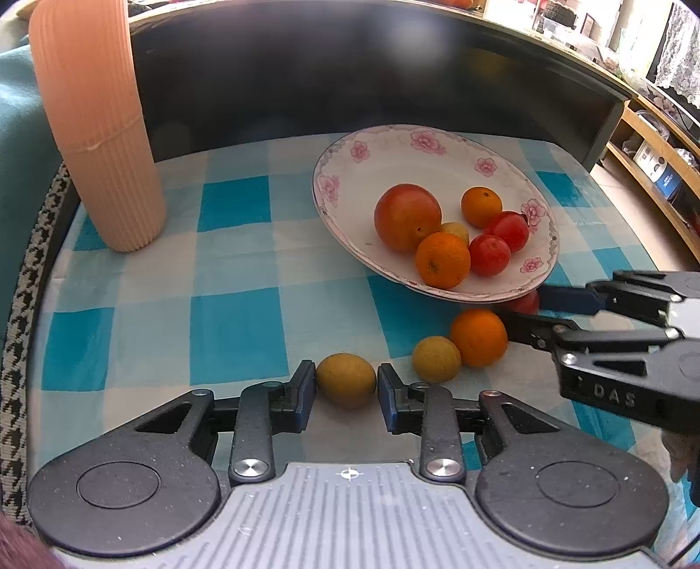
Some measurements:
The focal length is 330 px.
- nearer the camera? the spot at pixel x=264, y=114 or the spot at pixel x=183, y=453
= spot at pixel x=183, y=453
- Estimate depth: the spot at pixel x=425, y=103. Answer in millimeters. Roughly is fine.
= 274
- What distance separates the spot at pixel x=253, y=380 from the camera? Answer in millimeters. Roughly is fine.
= 165
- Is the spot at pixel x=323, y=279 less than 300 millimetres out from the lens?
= Yep.
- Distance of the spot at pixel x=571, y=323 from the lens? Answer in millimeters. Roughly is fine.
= 141
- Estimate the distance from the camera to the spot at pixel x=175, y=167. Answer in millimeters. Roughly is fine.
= 255
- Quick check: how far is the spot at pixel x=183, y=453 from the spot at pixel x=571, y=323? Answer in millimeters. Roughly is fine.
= 173
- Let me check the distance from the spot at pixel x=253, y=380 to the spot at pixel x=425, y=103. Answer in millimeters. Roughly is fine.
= 286
